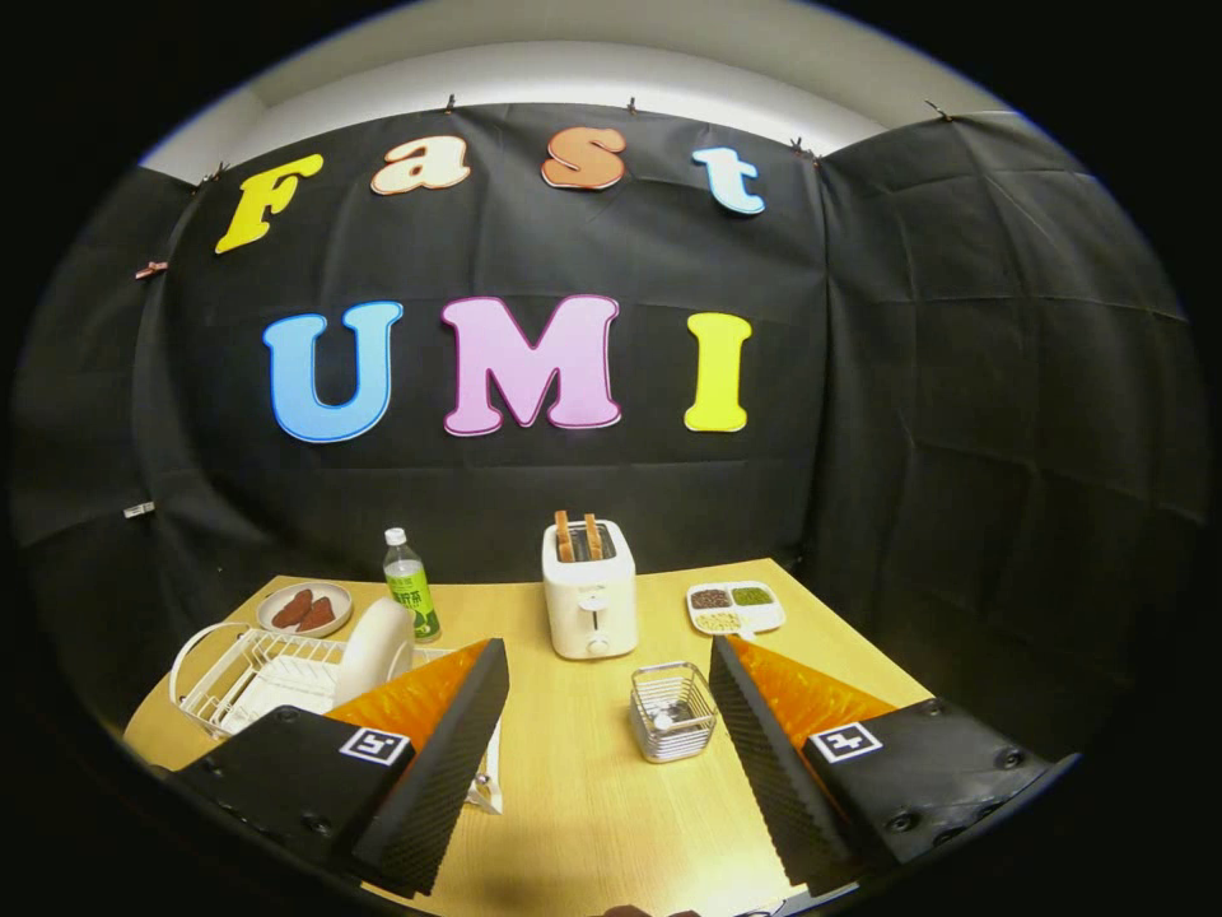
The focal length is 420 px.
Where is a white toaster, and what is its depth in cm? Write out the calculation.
Position in the image: (591, 619)
Edge pixels: (545, 593), (634, 586)
Span in the image = √((634 - 545)² + (593 - 586)²) = 89 px
Real span ≈ 11.1 cm
Distance = focal length × real span / span in the image = 420 × 11.1 / 89 = 52.4 cm
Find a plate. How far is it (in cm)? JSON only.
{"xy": [326, 590], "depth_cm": 62.8}
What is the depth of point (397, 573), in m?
0.503
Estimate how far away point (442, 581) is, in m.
0.788
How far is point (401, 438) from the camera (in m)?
0.708
